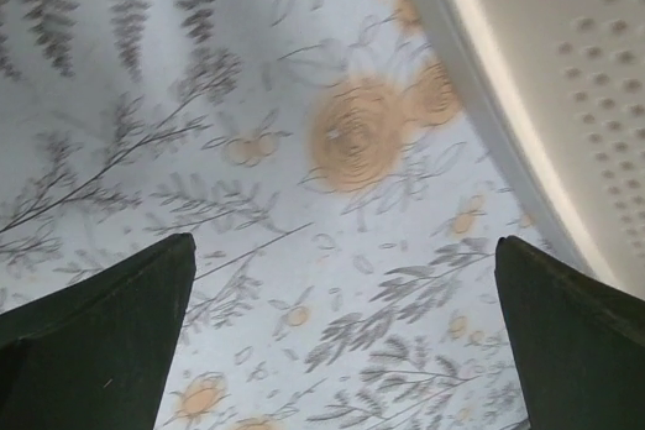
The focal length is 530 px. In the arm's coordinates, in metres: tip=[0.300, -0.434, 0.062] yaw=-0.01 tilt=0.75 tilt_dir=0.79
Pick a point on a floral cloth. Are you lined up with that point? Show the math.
Floral cloth: at (134, 66)
Where the gripper would land if lowered straight down: (267, 185)
Gap right in the picture: about -0.040 m
Gap up in the picture: about 0.047 m
Picture right, in the arm's axes = (cos(yaw), sin(yaw)) = (cos(-0.01), sin(-0.01)) = (1.000, -0.010)
Picture up, in the arm's axes = (-sin(yaw), cos(yaw)) = (0.010, 1.000)
Move = gap right * picture right + gap up * picture up = -0.040 * (1.000, -0.010) + 0.047 * (0.010, 1.000) = (-0.040, 0.047) m
New position = tip + move = (0.300, -0.434) + (-0.040, 0.047) = (0.260, -0.387) m
Length of the move = sqrt((-0.040)^2 + 0.047^2) = 0.062 m
Lined up (within 0.02 m)? 0.062 >= 0.02, so no
